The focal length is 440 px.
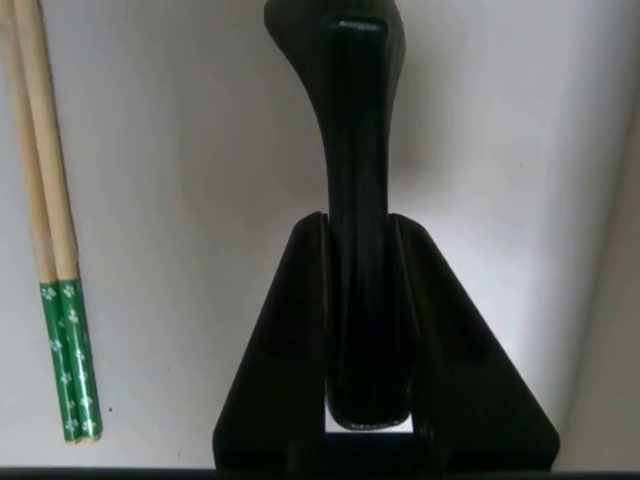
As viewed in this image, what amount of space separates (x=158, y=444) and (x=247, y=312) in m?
0.089

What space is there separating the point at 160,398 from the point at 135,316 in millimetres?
45

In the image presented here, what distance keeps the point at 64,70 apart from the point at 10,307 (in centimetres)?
11.0

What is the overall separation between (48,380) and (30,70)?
0.465 feet

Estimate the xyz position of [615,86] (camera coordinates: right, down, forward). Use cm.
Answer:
(11.6, -6.1, 16.9)

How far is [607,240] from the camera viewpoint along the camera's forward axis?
0.188 m

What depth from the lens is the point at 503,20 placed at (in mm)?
161

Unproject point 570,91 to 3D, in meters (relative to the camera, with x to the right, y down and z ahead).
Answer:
(0.098, -0.058, 0.170)

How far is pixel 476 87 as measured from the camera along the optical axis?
16.2 centimetres

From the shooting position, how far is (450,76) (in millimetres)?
161

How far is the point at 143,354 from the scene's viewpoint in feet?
0.687

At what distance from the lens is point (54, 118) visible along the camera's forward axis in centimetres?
17.3

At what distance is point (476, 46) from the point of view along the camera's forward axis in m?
0.161

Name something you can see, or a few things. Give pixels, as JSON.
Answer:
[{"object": "black spoon-like utensil", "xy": [348, 80]}]

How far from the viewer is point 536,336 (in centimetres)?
21.2
